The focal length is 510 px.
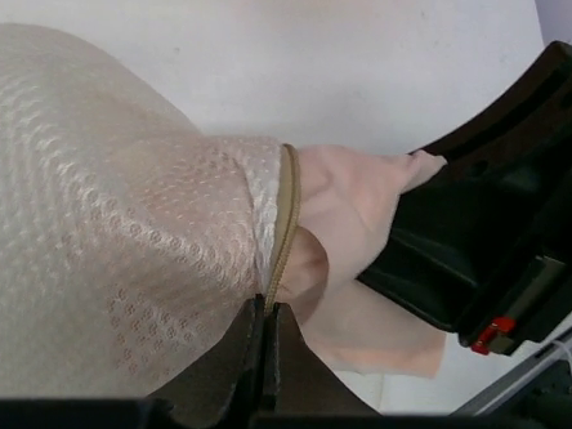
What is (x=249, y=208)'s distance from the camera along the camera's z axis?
163 millimetres

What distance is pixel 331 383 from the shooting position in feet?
0.28

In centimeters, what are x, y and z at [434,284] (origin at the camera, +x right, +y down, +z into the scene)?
(5.7, 2.7, 19.2)

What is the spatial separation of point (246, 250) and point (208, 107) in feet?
0.63

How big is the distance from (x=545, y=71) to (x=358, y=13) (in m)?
0.30

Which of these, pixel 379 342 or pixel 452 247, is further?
pixel 379 342

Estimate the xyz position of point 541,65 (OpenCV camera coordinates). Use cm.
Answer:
(8.7, -5.1, 17.4)

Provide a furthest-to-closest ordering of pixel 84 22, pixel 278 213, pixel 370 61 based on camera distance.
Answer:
1. pixel 370 61
2. pixel 84 22
3. pixel 278 213

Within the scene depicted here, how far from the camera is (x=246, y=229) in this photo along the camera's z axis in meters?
0.16

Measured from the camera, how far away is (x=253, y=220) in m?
0.16

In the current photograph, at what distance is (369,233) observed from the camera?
17.8cm

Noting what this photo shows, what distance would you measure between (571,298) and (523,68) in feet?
1.78

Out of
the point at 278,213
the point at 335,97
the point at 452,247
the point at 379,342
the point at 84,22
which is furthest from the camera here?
the point at 335,97

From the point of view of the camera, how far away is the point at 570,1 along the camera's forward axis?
68.7 cm

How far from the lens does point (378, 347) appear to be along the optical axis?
0.698ft

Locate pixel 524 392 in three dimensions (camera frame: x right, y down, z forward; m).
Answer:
(0.249, 0.185, 0.508)

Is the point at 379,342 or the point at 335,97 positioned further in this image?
the point at 335,97

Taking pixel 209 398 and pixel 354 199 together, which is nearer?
pixel 209 398

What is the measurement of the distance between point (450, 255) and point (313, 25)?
10.92 inches

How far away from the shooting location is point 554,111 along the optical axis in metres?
0.15

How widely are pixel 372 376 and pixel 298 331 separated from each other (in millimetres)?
299

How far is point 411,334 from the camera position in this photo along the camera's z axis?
21.3 cm

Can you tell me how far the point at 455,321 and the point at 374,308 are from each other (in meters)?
0.03
